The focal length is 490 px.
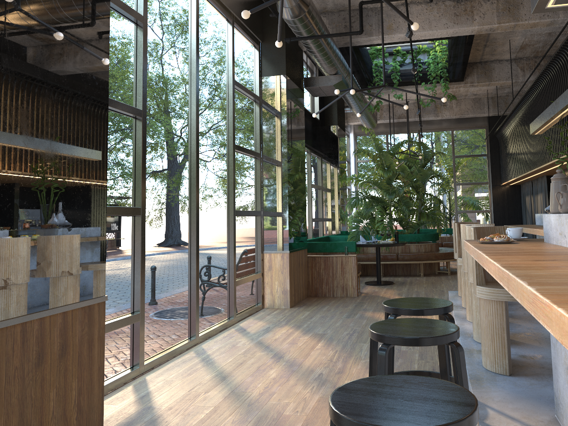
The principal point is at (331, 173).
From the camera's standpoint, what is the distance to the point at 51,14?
2.64 meters

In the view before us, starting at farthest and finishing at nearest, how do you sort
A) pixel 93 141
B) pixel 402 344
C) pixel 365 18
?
pixel 365 18, pixel 93 141, pixel 402 344

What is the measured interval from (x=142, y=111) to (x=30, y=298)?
6.70 ft

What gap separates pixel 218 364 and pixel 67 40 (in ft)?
9.21

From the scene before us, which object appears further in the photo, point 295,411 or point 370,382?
point 295,411

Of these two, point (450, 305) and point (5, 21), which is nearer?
point (5, 21)

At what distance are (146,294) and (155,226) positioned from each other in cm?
59

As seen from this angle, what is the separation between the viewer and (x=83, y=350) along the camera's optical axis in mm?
2768

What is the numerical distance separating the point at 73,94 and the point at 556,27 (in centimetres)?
824

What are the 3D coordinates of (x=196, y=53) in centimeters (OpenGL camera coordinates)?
(-141, 126, -515)

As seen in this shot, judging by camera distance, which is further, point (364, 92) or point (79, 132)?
point (364, 92)

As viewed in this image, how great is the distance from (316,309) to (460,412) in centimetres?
552

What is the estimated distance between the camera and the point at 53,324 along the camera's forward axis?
2.56 m

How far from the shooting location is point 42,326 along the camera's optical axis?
2486 millimetres

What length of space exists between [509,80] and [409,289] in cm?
502

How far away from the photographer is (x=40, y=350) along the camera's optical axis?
247 centimetres

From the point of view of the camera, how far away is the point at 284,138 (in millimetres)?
6971

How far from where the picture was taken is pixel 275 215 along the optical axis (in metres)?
6.90

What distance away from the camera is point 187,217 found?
493cm

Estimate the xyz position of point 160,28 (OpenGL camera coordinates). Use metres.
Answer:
(-1.59, 1.34, -4.56)

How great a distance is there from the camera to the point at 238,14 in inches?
247

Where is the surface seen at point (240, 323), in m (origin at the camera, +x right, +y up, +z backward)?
(-1.07, -1.78, -5.83)

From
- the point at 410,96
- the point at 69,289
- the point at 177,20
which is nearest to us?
the point at 69,289
